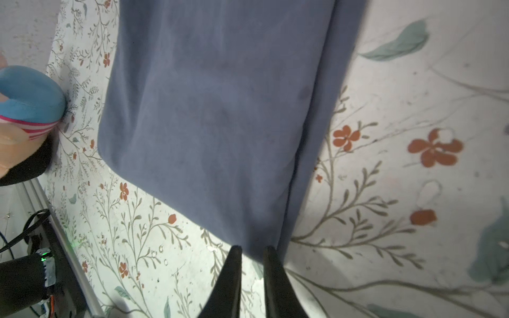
jaw alignment to the cloth at (220, 73) (centimetres) = 2.1 left, then 8.1 up
forward distance from fingertips along the gripper's pointing direction to the cloth at (220, 73) (centimetres) = 5.7
